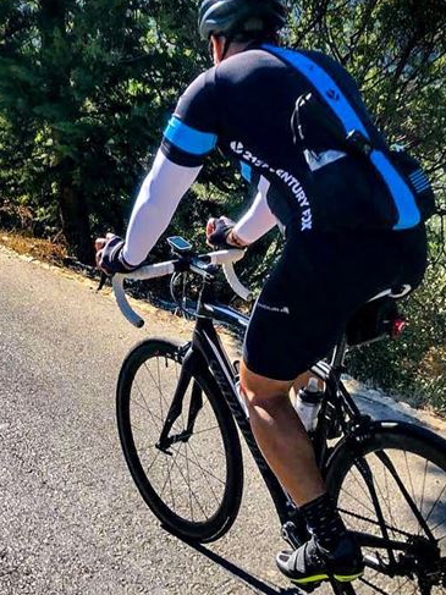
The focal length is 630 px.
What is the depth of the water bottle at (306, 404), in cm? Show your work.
Edge pixels: (318, 378), (306, 431)
Physical size ≈ 20.6 cm
Size in pixels = sqrt((318 - 306)^2 + (431 - 378)^2) = 54 px
Depth = focal length * physical size / size in pixels = 630 * 20.6 / 54 = 240.3 cm
